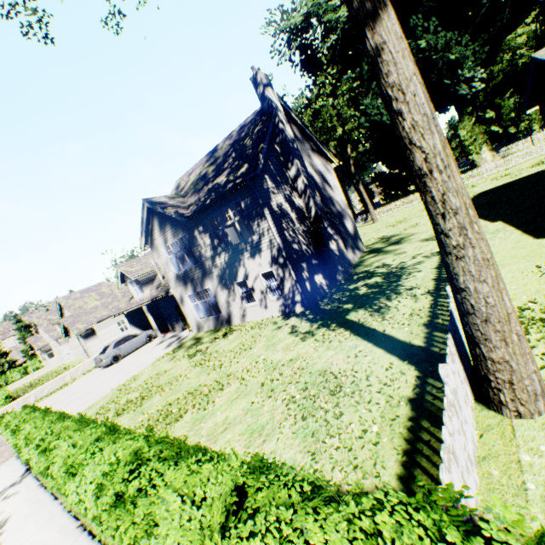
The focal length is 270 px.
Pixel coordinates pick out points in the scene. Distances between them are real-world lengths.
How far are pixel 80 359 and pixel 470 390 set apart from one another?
40912 millimetres

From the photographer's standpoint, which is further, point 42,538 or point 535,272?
point 535,272

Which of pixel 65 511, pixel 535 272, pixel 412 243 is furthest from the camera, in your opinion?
pixel 412 243

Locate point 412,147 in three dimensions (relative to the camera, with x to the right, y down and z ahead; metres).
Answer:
(1.96, -1.75, 3.82)

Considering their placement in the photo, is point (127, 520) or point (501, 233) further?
point (501, 233)

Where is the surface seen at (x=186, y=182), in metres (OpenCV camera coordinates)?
(-6.33, -6.58, 19.97)

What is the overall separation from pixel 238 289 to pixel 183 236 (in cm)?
504

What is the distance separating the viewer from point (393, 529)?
2.02 m

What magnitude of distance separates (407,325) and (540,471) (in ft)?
15.5

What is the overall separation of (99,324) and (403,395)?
3309 centimetres

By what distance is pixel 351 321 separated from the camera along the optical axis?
32.5ft

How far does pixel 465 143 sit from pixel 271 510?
135 feet

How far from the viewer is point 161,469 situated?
3736 millimetres

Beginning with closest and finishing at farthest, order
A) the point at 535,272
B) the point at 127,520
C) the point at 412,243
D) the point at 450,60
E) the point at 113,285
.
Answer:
the point at 127,520, the point at 535,272, the point at 412,243, the point at 450,60, the point at 113,285

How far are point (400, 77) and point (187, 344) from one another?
1711 centimetres

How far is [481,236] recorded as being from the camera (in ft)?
12.5

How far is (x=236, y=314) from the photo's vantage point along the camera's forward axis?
54.1 feet

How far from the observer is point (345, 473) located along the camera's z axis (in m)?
4.48

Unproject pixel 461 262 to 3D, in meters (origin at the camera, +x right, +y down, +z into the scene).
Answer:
(2.70, -0.14, 3.88)

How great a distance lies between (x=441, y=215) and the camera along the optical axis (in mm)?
3838

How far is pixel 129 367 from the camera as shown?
1841 centimetres

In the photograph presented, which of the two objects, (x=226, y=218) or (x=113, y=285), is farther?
(x=113, y=285)

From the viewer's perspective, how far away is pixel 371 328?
8656mm
